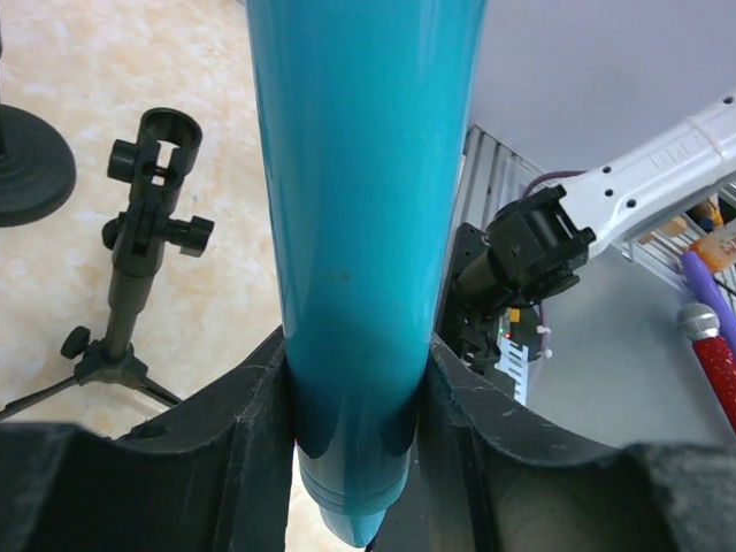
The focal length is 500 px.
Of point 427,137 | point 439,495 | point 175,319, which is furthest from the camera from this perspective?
point 175,319

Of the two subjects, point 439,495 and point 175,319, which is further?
point 175,319

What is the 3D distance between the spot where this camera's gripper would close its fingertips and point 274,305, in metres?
0.294

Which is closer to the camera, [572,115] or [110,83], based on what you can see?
[110,83]

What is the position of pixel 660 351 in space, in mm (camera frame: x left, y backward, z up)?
(-398, -684, -103)

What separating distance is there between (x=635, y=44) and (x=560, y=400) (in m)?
0.442

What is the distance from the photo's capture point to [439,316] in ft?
1.711

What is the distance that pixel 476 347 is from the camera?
1.649 feet

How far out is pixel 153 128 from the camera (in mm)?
230

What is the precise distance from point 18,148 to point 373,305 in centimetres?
39.9

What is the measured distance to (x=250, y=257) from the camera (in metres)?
0.444

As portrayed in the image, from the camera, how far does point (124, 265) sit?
21.1 centimetres

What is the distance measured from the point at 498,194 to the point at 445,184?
0.637m

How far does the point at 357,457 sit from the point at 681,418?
0.663 metres

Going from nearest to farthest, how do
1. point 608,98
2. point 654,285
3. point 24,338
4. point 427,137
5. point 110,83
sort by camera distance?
point 427,137 < point 24,338 < point 110,83 < point 608,98 < point 654,285

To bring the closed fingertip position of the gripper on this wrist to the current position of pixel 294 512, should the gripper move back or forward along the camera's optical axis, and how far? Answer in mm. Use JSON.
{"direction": "forward", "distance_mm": 207}

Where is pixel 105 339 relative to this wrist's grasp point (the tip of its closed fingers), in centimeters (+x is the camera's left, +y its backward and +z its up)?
(14.9, -13.4, -1.8)

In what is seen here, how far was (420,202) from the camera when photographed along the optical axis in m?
0.080

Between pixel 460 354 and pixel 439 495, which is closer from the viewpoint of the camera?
pixel 439 495

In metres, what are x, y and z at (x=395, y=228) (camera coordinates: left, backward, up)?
(-0.004, -0.080, 0.008)

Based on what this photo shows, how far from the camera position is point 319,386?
0.343ft

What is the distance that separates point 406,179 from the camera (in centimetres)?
7.6

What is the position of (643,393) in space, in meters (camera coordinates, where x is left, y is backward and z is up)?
(-0.340, -0.619, -0.146)

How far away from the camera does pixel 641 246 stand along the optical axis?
806 millimetres

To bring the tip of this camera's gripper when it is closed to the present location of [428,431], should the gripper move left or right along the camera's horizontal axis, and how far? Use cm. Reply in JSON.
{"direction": "right", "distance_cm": 1.7}

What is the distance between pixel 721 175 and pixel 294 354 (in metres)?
0.432

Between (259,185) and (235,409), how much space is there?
0.430 meters
